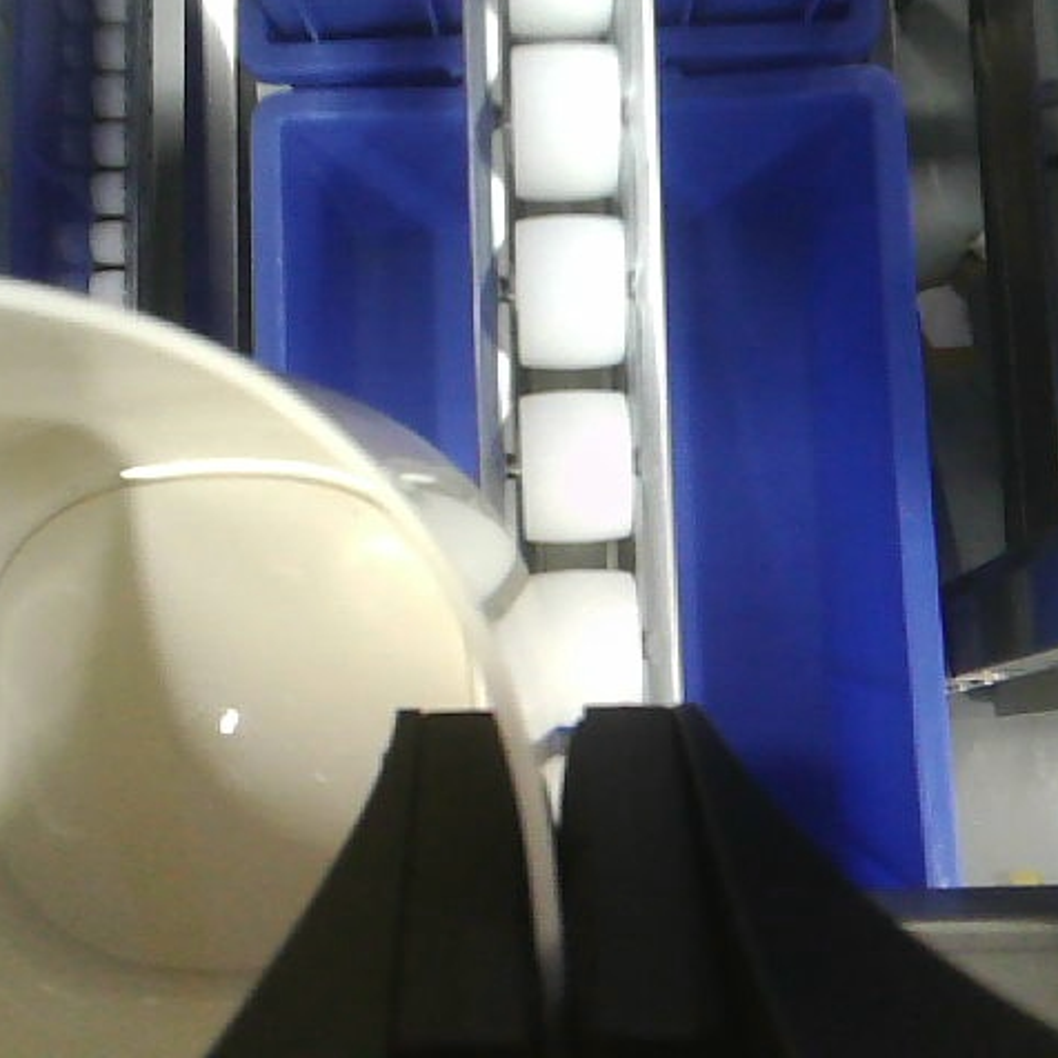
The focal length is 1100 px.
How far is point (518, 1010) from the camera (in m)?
0.075
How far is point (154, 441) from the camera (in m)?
0.161
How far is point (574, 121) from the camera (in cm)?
22.9
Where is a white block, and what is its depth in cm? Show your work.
Position in the image: (570, 258)
Opposite edges: (571, 216), (571, 367)
Apparent span = 367 - 216 = 151 px
True span ≈ 3.2 cm
Depth = focal length · true span / apparent span = 1100 · 3.2 / 151 = 23.3 cm
